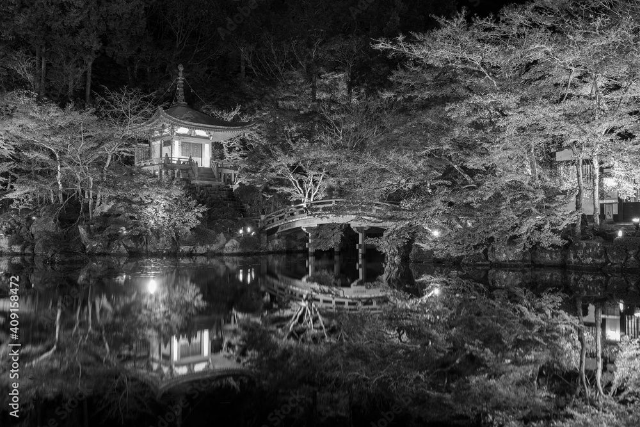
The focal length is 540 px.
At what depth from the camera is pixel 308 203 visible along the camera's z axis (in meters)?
21.6

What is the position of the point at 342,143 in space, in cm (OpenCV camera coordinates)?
(95, -292, 2255)

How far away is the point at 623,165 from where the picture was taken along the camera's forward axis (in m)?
14.4

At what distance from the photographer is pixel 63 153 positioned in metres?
22.1

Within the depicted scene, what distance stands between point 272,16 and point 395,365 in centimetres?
2866

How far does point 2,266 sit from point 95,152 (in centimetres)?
594

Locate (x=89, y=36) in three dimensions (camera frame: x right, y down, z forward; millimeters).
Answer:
(-11498, -8859, 26891)

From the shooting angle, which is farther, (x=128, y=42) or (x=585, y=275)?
(x=128, y=42)

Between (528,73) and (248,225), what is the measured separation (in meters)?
12.3

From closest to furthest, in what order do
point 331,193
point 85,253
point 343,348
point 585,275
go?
1. point 343,348
2. point 585,275
3. point 85,253
4. point 331,193

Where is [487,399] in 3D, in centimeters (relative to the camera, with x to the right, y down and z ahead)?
(162, 180, 521)

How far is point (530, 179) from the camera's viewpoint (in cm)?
1549

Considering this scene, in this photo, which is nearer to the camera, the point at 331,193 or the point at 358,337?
the point at 358,337

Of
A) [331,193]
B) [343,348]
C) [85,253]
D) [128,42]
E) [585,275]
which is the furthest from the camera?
[128,42]

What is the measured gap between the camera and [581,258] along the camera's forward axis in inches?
607

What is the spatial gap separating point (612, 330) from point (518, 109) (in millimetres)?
7874

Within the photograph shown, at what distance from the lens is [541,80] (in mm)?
15828

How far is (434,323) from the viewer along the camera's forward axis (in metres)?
8.55

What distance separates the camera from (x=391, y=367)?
248 inches

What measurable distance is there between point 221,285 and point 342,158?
28.4 ft

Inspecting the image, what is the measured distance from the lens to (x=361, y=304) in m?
10.8

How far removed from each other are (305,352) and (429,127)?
1114 centimetres

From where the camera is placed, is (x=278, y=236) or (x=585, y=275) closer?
(x=585, y=275)
